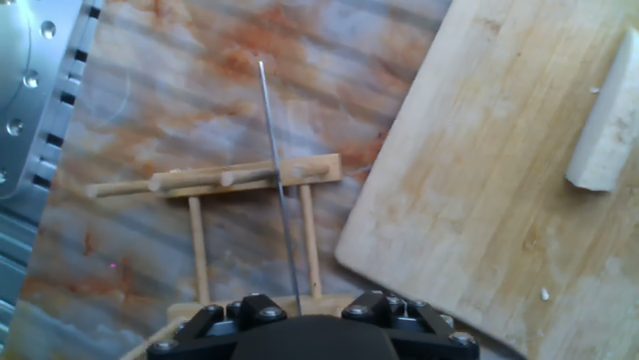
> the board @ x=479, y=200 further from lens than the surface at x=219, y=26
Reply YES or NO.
NO
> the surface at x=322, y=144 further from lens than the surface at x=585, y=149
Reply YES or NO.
YES
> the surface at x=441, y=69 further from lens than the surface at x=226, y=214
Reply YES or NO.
NO
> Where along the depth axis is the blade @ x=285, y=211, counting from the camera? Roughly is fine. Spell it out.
fourteen inches
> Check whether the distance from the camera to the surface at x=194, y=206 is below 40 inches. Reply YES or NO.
YES
